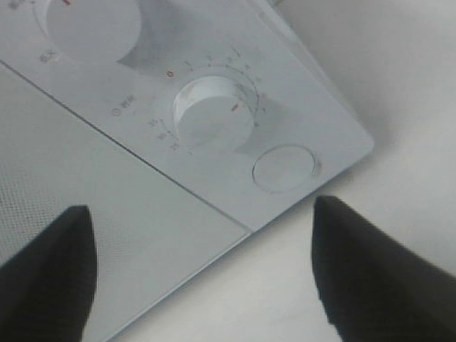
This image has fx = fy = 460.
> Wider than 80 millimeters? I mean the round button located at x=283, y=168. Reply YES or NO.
NO.
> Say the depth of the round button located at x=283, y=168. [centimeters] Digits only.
25.0
